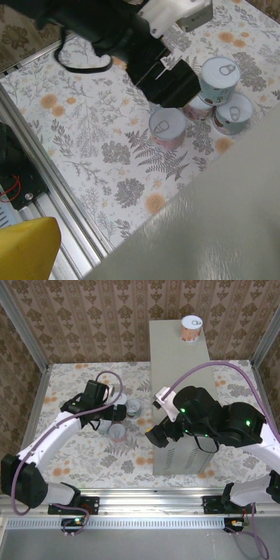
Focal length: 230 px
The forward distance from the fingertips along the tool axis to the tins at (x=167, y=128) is 0.354 m.
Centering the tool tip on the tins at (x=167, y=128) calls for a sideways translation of 0.004 m to the left.
